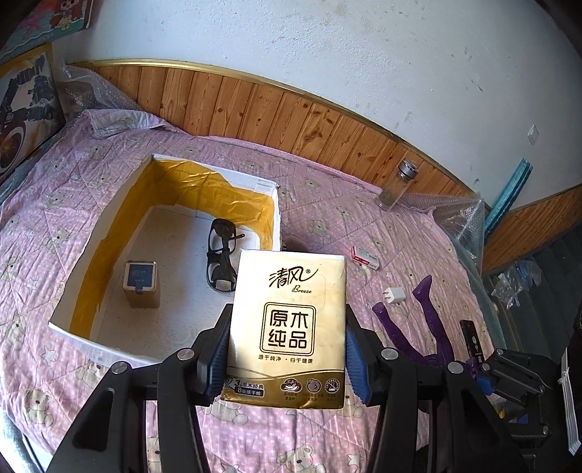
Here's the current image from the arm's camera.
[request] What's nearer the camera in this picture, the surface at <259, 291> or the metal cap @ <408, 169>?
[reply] The surface at <259, 291>
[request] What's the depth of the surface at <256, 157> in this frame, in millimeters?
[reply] About 674mm
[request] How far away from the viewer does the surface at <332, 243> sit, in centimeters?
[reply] About 52.2cm
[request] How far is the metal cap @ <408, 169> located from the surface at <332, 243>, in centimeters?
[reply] About 39.3cm
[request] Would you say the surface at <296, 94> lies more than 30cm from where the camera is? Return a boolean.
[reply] True
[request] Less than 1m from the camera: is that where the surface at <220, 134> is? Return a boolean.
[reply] True
